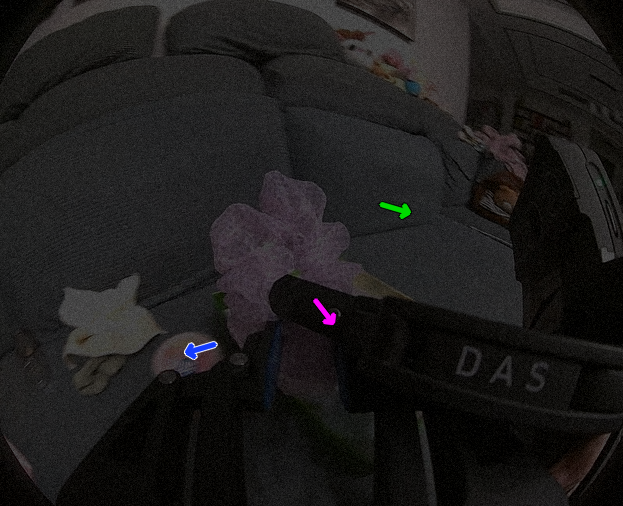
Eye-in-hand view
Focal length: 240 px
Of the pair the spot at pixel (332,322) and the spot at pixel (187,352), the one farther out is the spot at pixel (187,352).
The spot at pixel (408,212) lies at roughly 69.5 cm from the camera.
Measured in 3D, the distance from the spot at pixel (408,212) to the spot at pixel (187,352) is 69.8 cm.
